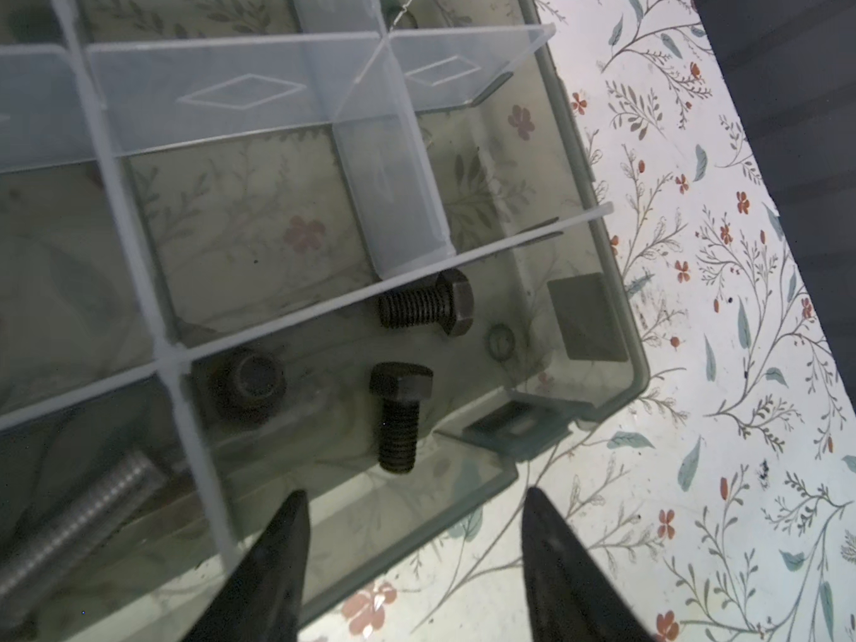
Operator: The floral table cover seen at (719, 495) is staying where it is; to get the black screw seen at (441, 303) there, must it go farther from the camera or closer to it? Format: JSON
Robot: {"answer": "farther"}
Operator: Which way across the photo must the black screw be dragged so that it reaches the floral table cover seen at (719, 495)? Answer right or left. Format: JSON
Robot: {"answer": "right"}
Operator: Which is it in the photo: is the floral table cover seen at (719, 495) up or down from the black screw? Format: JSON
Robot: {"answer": "down"}
